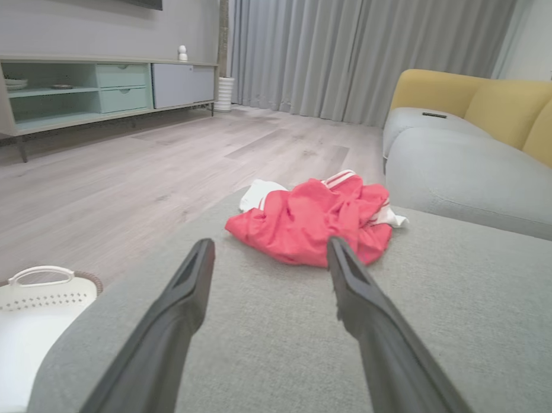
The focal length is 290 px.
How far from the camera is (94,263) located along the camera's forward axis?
2.843 feet

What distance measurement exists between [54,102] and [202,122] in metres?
1.234

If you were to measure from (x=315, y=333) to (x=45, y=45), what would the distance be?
2372 mm

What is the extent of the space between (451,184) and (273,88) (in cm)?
352.1

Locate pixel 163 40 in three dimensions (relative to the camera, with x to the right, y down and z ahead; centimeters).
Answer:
(-102.8, -153.0, 268.1)

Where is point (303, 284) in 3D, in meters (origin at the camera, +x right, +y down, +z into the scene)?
(0.028, 0.082, 0.299)

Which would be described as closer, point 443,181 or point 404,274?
point 404,274

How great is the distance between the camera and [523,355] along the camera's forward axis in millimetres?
240

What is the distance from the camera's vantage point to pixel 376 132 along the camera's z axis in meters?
3.303

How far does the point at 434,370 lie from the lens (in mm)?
59

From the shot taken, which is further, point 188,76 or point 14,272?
point 188,76

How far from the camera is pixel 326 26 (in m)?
3.461

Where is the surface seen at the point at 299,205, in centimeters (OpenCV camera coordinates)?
(3.1, -0.1, 39.0)

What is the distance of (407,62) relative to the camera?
11.030ft

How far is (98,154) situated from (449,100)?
2791mm

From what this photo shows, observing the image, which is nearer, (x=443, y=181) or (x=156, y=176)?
(x=443, y=181)

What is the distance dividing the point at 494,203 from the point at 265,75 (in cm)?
368.3

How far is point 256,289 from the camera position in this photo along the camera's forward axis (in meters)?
0.290

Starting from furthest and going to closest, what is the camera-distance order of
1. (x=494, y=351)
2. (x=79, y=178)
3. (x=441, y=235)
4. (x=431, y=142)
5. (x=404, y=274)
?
(x=79, y=178) > (x=431, y=142) > (x=441, y=235) > (x=404, y=274) > (x=494, y=351)

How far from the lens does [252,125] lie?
2.911m

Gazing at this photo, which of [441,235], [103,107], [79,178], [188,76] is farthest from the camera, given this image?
[188,76]

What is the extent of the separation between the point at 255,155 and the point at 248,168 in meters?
0.273

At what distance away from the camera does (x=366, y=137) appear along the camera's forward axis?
2.982 metres
